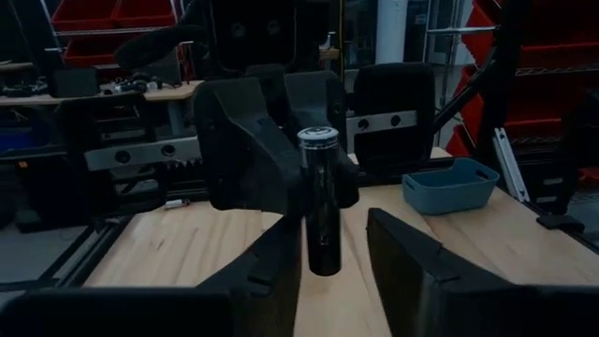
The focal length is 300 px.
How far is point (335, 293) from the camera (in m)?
0.384
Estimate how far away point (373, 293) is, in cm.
38.0
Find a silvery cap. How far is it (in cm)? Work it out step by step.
Pixel: (318, 139)
Edge pixels: (298, 138), (338, 138)
Span in pixels = 338 − 298 = 40 px
Real span ≈ 1.1 cm
Distance = focal length × real span ÷ span in pixels = 300 × 1.1 ÷ 40 = 8.2 cm
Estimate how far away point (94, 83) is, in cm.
225.8
